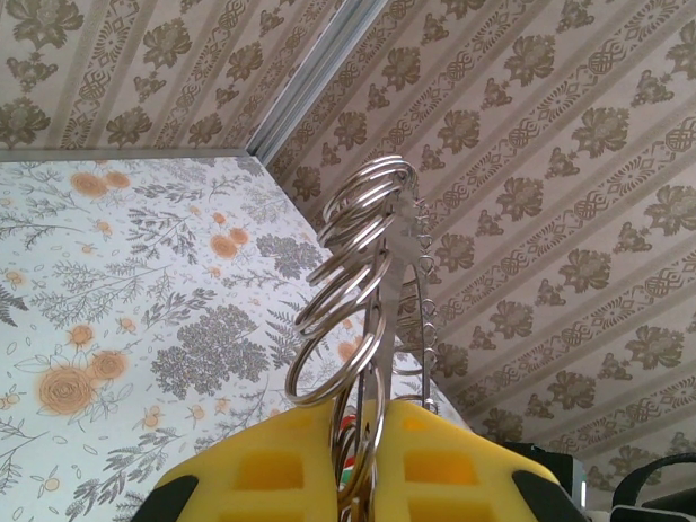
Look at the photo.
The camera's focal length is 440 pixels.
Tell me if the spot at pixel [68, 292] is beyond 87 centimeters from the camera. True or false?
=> False.
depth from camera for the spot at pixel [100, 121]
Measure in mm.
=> 575 millimeters.
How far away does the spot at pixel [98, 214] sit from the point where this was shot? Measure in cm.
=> 51.9 centimeters.
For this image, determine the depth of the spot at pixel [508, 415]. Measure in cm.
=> 74.3 centimeters.
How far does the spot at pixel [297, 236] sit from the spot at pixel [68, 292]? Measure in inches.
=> 14.9 inches.
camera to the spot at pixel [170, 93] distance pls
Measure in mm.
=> 618 millimeters.
